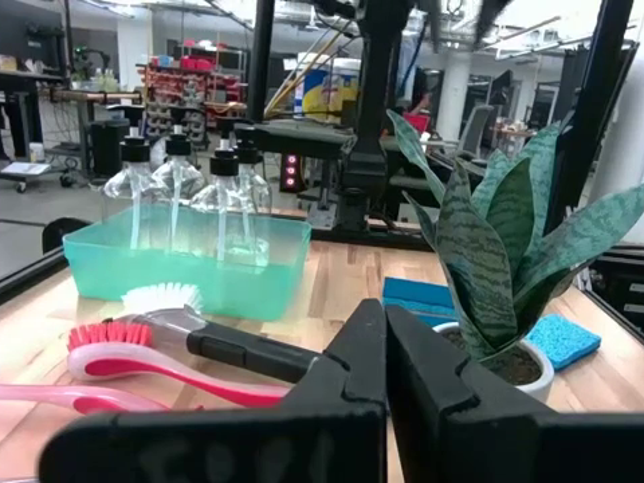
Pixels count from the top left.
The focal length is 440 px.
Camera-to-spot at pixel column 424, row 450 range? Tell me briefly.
Estimated at 6.9 centimeters.
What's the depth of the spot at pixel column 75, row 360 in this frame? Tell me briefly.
I'd estimate 35.3 centimeters.
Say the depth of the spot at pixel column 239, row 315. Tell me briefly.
Depth: 48.6 centimeters.
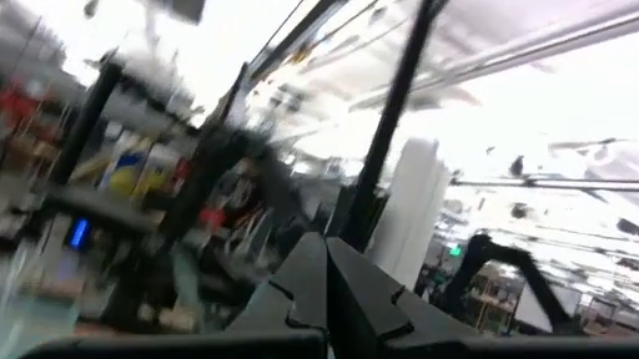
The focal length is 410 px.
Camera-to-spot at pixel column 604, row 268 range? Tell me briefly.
Estimated at 456.8 centimeters.
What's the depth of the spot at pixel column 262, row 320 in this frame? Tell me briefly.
I'd estimate 6.2 centimeters.
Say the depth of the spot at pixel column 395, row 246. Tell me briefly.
Depth: 423.9 centimeters.
